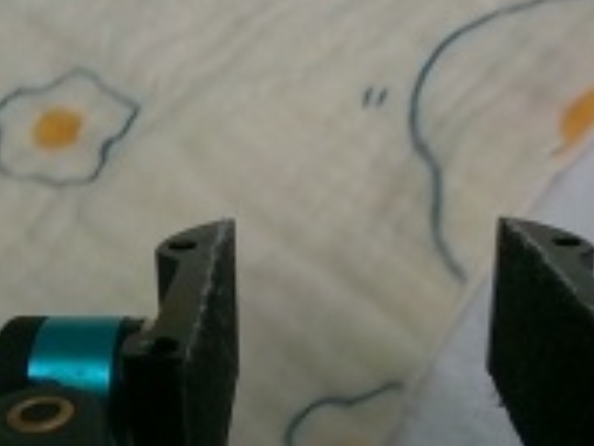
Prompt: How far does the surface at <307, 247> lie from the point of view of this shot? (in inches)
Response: 5.3

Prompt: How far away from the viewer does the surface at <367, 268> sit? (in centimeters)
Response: 13.2

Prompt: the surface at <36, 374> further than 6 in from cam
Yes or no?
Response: No.

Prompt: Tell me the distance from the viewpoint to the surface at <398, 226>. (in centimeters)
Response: 13.7

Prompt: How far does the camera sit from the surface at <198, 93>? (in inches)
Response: 6.0

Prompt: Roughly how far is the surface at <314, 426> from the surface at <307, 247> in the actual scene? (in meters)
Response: 0.032

